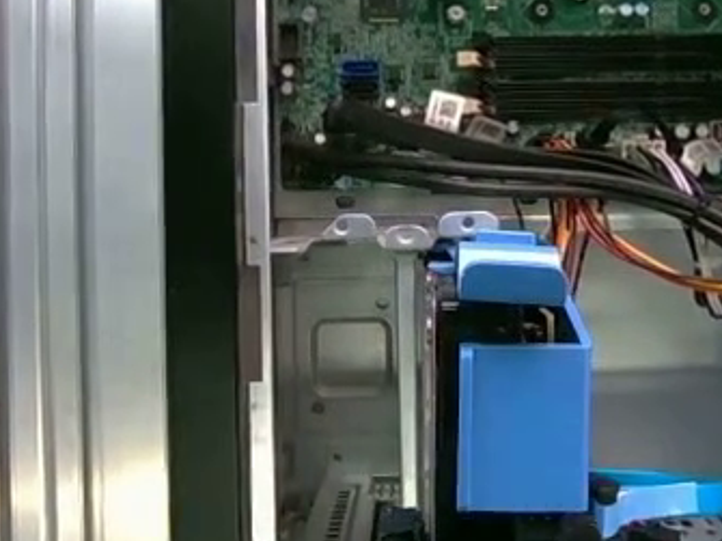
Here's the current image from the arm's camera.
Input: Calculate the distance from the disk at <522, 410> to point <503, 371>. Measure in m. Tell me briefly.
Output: Straight-line distance, the disk at <522, 410> to point <503, 371>: 0.006 m.
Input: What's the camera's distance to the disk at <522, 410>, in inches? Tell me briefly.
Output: In this image, the depth of the disk at <522, 410> is roughly 4.8 in.
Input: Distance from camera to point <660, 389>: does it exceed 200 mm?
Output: yes
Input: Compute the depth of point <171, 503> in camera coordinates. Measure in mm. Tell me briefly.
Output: Seen from the camera, point <171, 503> lies at a depth of 237 mm.
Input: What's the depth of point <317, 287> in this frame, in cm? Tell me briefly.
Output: Seen from the camera, point <317, 287> lies at a depth of 40.2 cm.
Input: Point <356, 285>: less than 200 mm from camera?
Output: no
